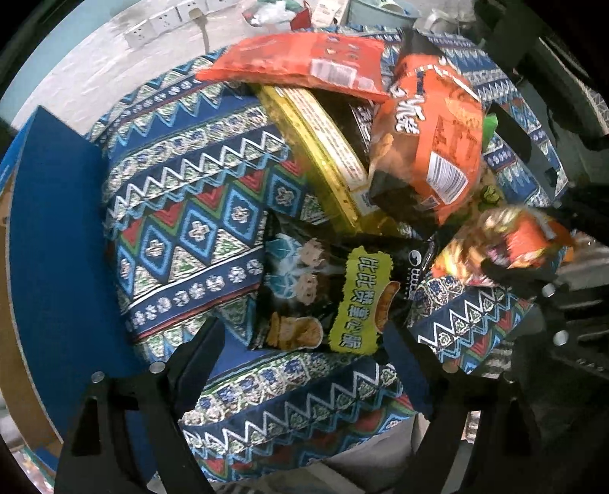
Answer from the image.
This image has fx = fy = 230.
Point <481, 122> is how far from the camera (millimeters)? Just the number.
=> 102
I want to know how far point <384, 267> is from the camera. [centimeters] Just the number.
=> 12.9
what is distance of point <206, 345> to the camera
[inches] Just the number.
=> 3.4
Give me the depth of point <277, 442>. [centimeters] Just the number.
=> 13.0
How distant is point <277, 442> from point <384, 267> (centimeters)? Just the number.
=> 14.5
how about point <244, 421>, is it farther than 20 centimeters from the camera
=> No
